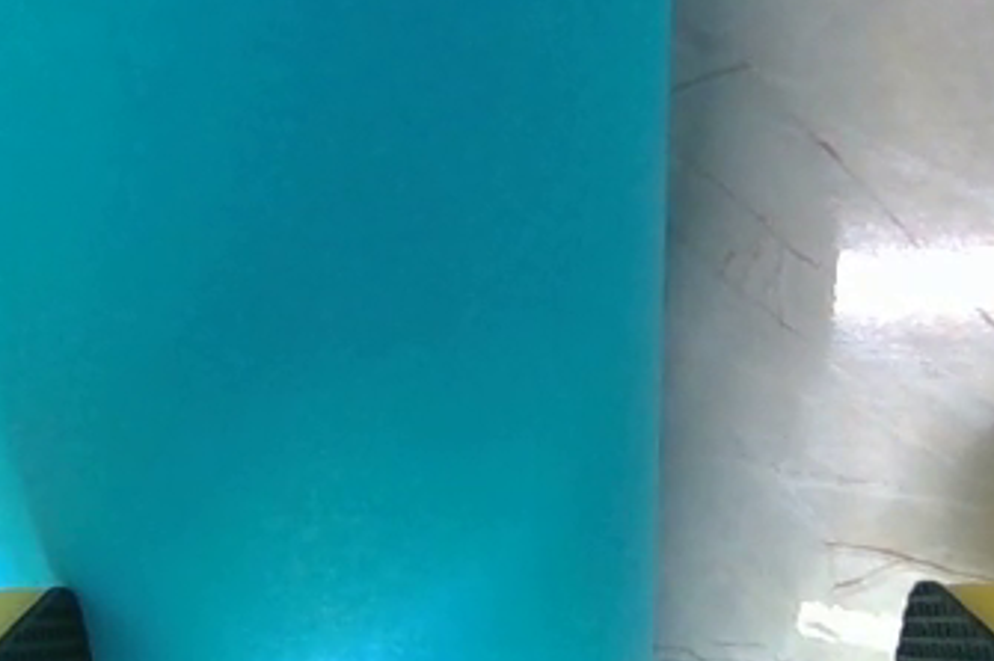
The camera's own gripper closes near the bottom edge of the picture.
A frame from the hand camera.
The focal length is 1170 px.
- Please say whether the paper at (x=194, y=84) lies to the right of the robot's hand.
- no
